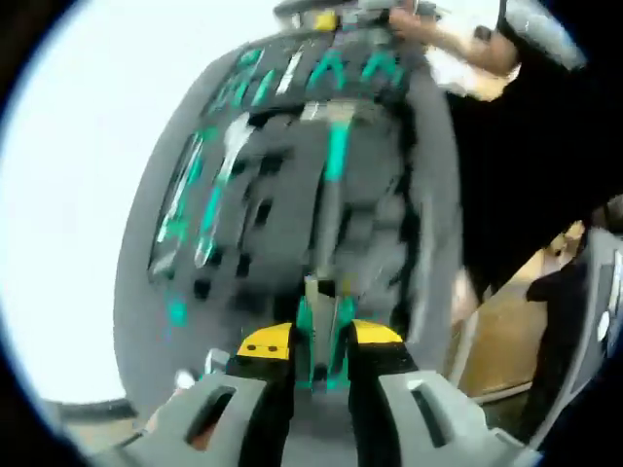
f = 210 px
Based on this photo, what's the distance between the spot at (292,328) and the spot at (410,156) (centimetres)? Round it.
19 centimetres.
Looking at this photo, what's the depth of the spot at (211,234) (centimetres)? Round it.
22 centimetres.
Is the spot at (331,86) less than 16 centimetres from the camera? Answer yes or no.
No.
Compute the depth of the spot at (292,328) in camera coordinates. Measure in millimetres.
104 millimetres.
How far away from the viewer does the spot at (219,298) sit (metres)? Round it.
0.20 metres.
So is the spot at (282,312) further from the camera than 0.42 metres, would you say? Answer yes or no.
No.
